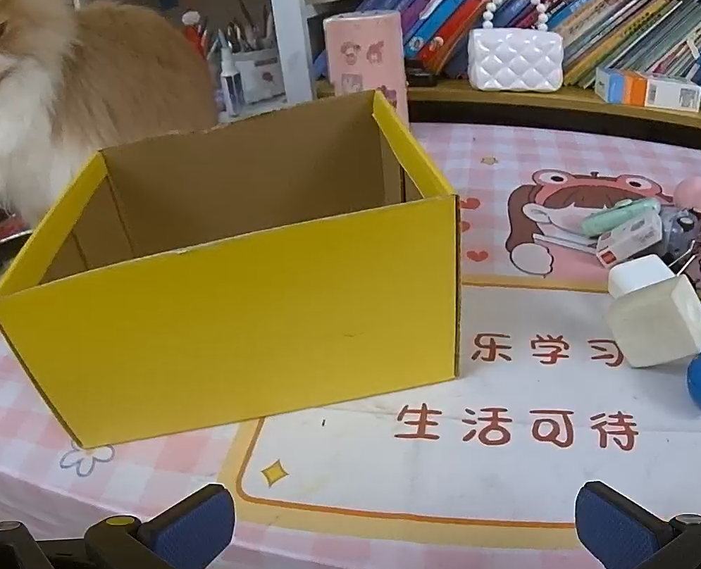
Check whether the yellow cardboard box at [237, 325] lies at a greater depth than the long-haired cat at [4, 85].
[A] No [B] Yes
A
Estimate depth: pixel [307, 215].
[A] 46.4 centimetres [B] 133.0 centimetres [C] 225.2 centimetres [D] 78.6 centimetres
A
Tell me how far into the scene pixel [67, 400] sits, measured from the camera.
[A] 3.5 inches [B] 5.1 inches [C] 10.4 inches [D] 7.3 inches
C
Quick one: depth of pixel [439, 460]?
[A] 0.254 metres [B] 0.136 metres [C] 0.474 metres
A
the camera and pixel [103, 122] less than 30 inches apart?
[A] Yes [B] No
A
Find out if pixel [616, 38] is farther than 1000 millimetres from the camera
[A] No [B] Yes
A
